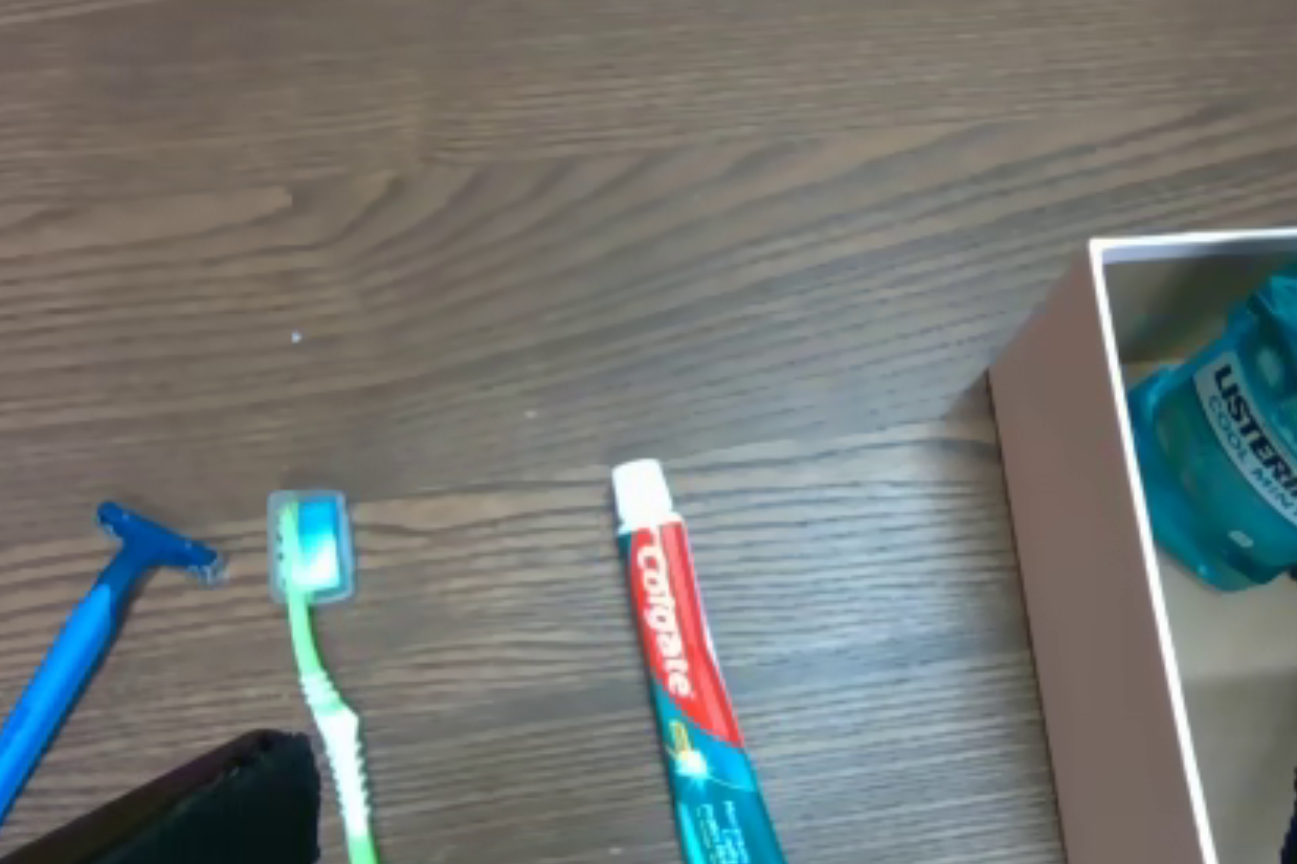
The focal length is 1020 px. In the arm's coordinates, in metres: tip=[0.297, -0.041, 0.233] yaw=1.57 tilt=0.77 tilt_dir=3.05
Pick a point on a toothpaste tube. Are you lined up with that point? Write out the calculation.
Toothpaste tube: pixel (701, 695)
Spot straight below the gripper: (722, 766)
Gap right in the picture ≈ -0.007 m
Gap up in the picture ≈ 0.021 m
Picture right, in the arm's axes = (cos(yaw), sin(yaw)) = (cos(1.57), sin(1.57)) = (0.001, 1.000)
Picture up, in the arm's axes = (-sin(yaw), cos(yaw)) = (-1.000, 0.001)
Move = gap right × picture right + gap up × picture up = -0.007 × (0.001, 1.000) + 0.021 × (-1.000, 0.001) = (-0.021, -0.007) m
Goal = tip + move = (0.297, -0.041) + (-0.021, -0.007) = (0.276, -0.048) m
Distance to move = √((-0.021)² + (-0.007)²) = 0.022 m
Lined up (within 0.02 m)? 0.022 ≥ 0.02, so no
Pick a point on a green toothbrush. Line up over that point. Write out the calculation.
Green toothbrush: pixel (331, 711)
Spot straight below the gripper: (722, 766)
Gap right in the picture ≈ -0.121 m
Gap up in the picture ≈ 0.015 m
Picture right, in the arm's axes = (cos(yaw), sin(yaw)) = (cos(1.57), sin(1.57)) = (0.001, 1.000)
Picture up, in the arm's axes = (-sin(yaw), cos(yaw)) = (-1.000, 0.001)
Move = gap right × picture right + gap up × picture up = -0.121 × (0.001, 1.000) + 0.015 × (-1.000, 0.001) = (-0.015, -0.121) m
Goal = tip + move = (0.297, -0.041) + (-0.015, -0.121) = (0.282, -0.162) m
Distance to move = √((-0.015)² + (-0.121)²) = 0.122 m
Already lined up (within 0.02 m)? 0.122 ≥ 0.02, so no
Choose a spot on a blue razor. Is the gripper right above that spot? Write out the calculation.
Blue razor: pixel (58, 686)
Spot straight below the gripper: (722, 766)
Gap right in the picture ≈ -0.199 m
Gap up in the picture ≈ 0.020 m
Picture right, in the arm's axes = (cos(yaw), sin(yaw)) = (cos(1.57), sin(1.57)) = (0.001, 1.000)
Picture up, in the arm's axes = (-sin(yaw), cos(yaw)) = (-1.000, 0.001)
Move = gap right × picture right + gap up × picture up = -0.199 × (0.001, 1.000) + 0.020 × (-1.000, 0.001) = (-0.020, -0.199) m
Goal = tip + move = (0.297, -0.041) + (-0.020, -0.199) = (0.277, -0.240) m
Distance to move = √((-0.020)² + (-0.199)²) = 0.200 m
Lined up (within 0.02 m)? 0.200 ≥ 0.02, so no
